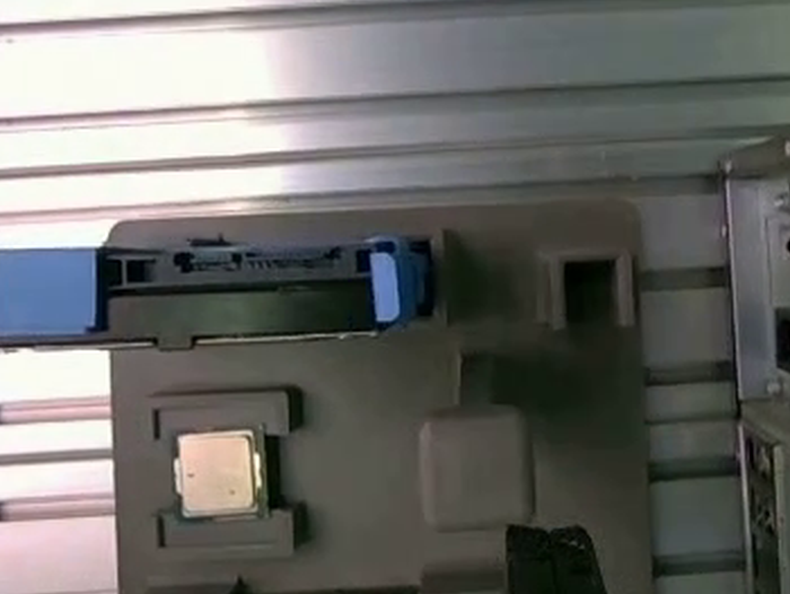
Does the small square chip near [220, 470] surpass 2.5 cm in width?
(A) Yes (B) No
(A)
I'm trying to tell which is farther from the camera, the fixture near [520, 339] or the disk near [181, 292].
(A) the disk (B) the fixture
(B)
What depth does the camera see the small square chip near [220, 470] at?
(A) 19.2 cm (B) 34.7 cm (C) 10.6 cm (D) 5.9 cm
(B)
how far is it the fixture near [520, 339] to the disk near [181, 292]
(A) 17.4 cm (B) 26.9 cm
(A)
